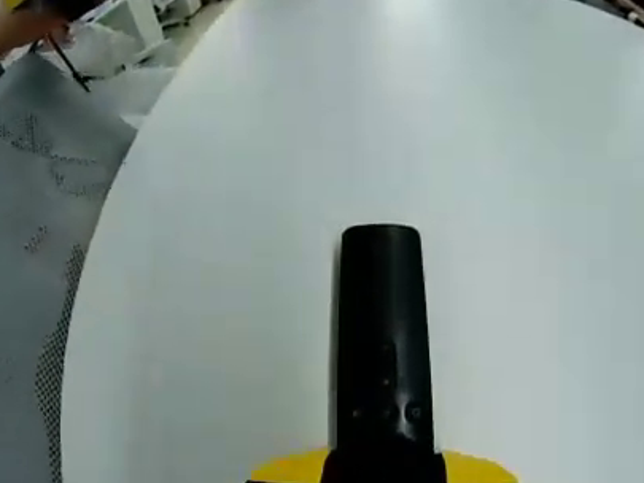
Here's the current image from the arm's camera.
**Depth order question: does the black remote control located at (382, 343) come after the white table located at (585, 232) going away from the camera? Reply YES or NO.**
NO

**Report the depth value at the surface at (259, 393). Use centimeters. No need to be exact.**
about 14 cm

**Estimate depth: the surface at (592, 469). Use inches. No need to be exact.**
about 3 in

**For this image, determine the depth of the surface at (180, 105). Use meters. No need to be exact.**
about 0.29 m

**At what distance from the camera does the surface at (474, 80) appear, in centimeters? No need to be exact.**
about 25 cm

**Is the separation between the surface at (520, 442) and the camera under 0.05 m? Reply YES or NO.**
NO

